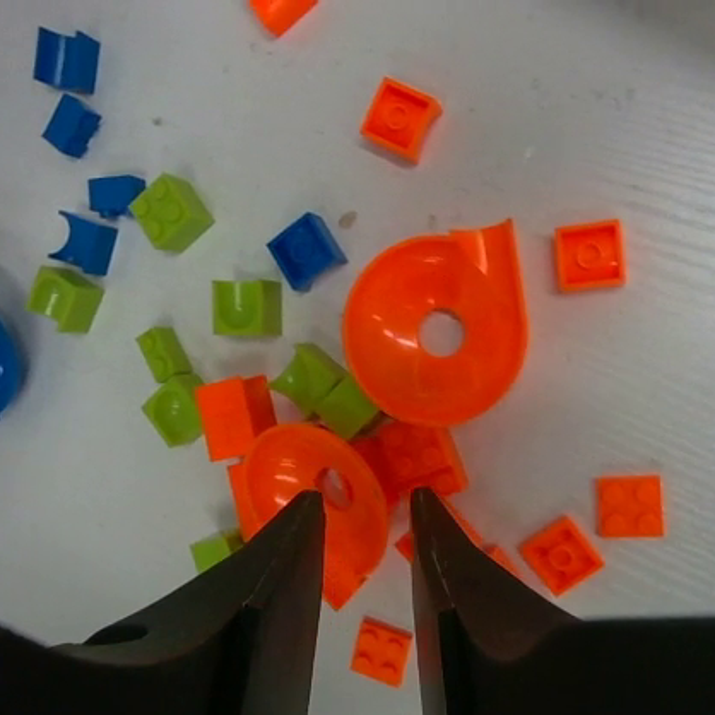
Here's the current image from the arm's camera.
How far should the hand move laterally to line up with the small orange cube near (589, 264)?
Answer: right by 55 mm
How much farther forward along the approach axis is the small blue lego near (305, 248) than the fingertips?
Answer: 75 mm
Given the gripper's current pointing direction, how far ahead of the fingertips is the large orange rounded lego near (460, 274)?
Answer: 54 mm
